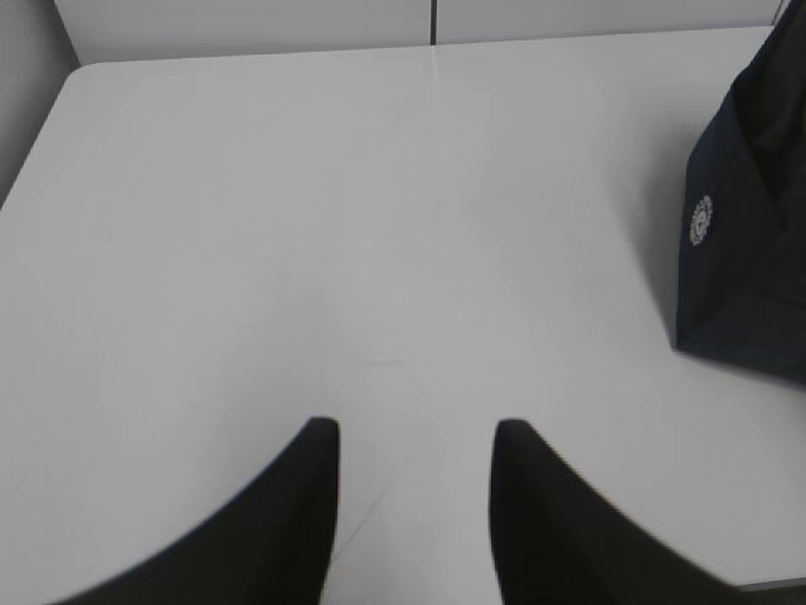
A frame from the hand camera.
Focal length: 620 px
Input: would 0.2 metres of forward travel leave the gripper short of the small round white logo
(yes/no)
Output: Yes.
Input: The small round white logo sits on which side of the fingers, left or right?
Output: Right.
